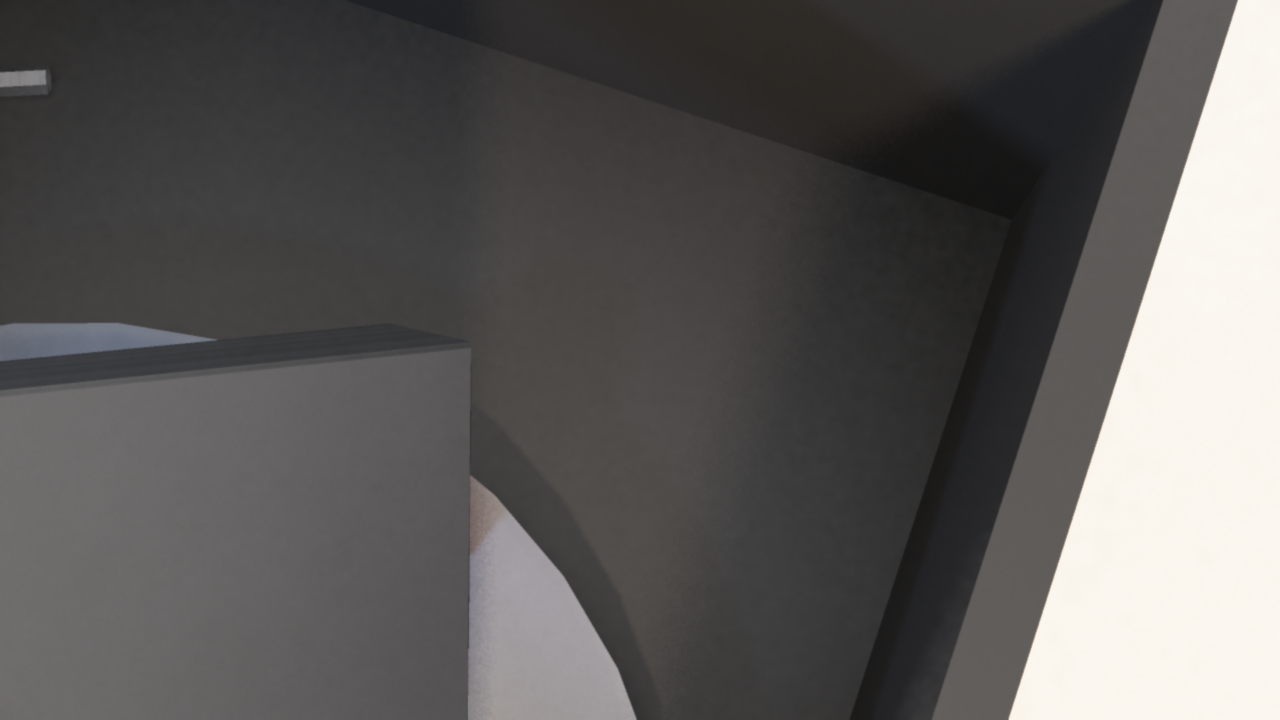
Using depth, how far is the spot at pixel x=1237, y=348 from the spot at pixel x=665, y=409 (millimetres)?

122 mm

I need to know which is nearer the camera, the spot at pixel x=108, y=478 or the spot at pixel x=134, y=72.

the spot at pixel x=108, y=478

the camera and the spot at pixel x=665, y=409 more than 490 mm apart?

yep

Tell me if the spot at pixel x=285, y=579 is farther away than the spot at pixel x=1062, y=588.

nope

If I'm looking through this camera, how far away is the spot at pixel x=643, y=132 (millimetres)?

751 mm

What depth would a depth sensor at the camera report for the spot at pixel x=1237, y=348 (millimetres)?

749 mm

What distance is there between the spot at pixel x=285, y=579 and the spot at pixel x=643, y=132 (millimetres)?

229 mm

